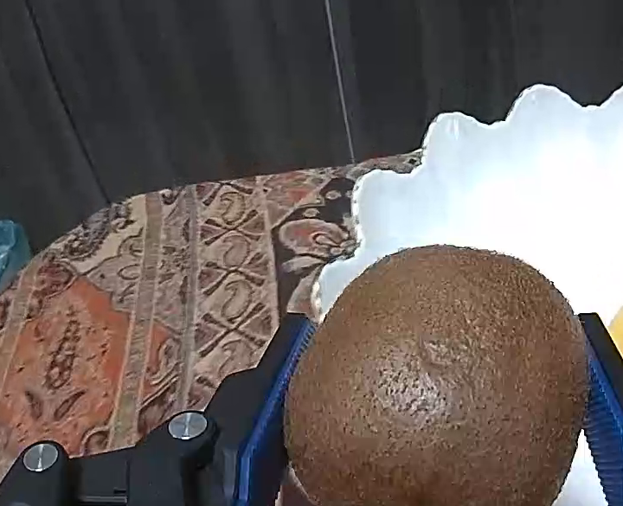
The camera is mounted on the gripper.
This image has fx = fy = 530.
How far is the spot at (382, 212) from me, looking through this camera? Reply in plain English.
The z-distance from the camera to the spot at (382, 212) is 9.6 inches.
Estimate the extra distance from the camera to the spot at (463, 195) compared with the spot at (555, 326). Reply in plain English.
Relative to the spot at (555, 326), the spot at (463, 195) is further back by 7.2 inches.
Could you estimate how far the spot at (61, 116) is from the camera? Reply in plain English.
The distance from the camera to the spot at (61, 116) is 27.6 inches.
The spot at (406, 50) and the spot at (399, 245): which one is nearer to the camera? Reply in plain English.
Comparing the spot at (406, 50) with the spot at (399, 245), the nearer to the camera is the spot at (399, 245).
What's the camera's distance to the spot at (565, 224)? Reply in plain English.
The scene depth at the spot at (565, 224) is 10.5 inches.
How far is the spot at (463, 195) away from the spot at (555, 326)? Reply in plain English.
The straight-line distance between the spot at (463, 195) and the spot at (555, 326) is 7.5 inches.
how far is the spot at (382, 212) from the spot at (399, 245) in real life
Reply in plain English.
In the real scene, the spot at (399, 245) and the spot at (382, 212) are separated by 0.7 inches, point to point.
